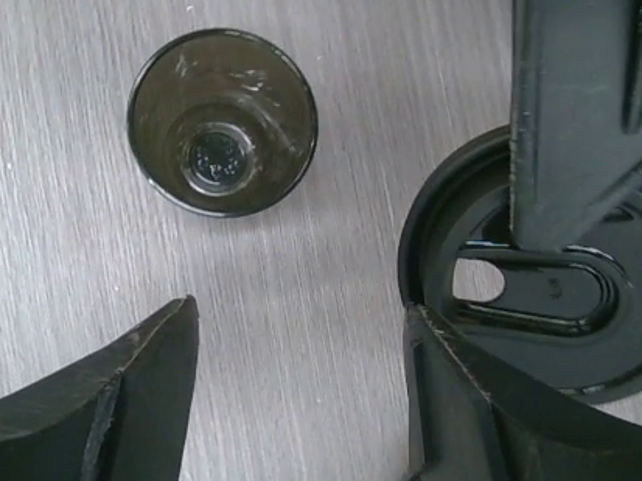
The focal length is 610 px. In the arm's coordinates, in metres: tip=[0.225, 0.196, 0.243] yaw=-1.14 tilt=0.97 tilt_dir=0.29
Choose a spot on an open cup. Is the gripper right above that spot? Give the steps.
Open cup: at (223, 122)
Where the gripper would land: (226, 304)
Error right in the picture ≈ -0.005 m
Error up in the picture ≈ 0.110 m
Picture right, in the arm's axes = (cos(yaw), sin(yaw)) = (cos(-1.14), sin(-1.14)) = (0.418, -0.909)
Picture up, in the arm's axes = (-sin(yaw), cos(yaw)) = (0.909, 0.418)
Move = error right × picture right + error up × picture up = -0.005 × (0.418, -0.909) + 0.110 × (0.909, 0.418) = (0.098, 0.051) m
Goal = tip + move = (0.225, 0.196) + (0.098, 0.051) = (0.323, 0.247) m
Distance to move = √(0.098² + 0.051²) = 0.110 m
Lined up (within 0.02 m)? 0.110 ≥ 0.02, so no
